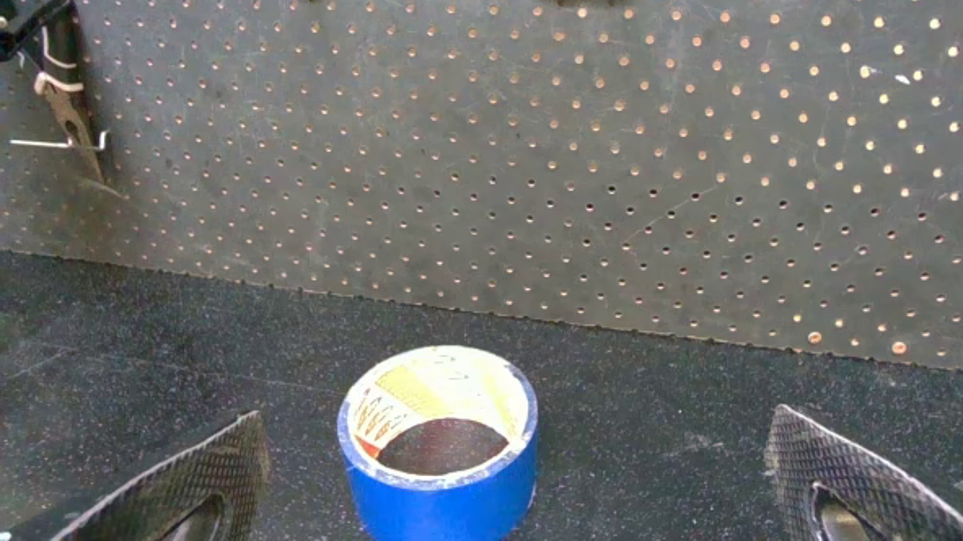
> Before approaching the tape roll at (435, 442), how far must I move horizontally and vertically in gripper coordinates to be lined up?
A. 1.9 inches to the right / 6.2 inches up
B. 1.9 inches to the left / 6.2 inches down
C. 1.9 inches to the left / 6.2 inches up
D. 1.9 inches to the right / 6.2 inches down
B.
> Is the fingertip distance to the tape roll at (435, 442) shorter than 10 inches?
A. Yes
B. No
A.
